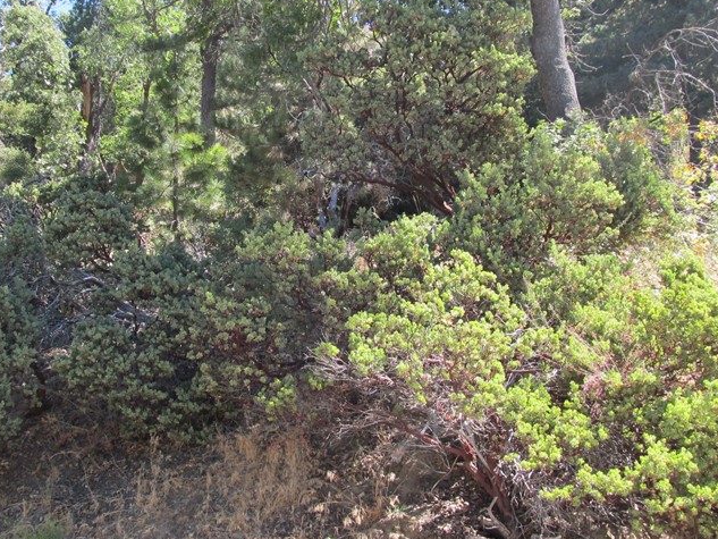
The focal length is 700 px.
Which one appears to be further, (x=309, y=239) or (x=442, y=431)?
(x=309, y=239)

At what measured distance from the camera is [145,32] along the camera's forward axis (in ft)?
47.3

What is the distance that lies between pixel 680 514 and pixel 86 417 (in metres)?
4.56

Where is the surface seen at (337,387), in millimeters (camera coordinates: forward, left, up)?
(4635, 150, -759)

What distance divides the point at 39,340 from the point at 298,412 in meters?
2.40

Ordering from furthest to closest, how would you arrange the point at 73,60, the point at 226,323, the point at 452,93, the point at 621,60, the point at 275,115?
the point at 73,60, the point at 621,60, the point at 275,115, the point at 452,93, the point at 226,323

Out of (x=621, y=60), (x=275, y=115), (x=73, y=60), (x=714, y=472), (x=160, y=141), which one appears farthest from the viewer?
(x=73, y=60)

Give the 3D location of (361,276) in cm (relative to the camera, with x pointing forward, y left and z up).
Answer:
(477, -1, -4)

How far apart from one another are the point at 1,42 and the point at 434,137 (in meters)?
16.7

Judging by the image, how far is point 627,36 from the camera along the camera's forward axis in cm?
1484

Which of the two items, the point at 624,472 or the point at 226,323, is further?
the point at 226,323

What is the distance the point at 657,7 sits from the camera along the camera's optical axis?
15422 mm

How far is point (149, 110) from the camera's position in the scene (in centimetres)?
1067

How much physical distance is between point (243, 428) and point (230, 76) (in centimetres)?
461

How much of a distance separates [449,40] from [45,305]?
13.9 feet

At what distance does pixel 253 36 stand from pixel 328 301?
4.57 m

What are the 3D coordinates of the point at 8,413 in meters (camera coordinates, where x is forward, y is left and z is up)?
(5.52, 2.84, -1.17)

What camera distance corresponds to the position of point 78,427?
231 inches

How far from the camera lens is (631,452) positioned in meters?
3.91

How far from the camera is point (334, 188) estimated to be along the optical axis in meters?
7.43

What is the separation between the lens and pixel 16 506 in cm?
536

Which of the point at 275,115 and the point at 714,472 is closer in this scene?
the point at 714,472

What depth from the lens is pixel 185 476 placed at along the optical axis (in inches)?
219
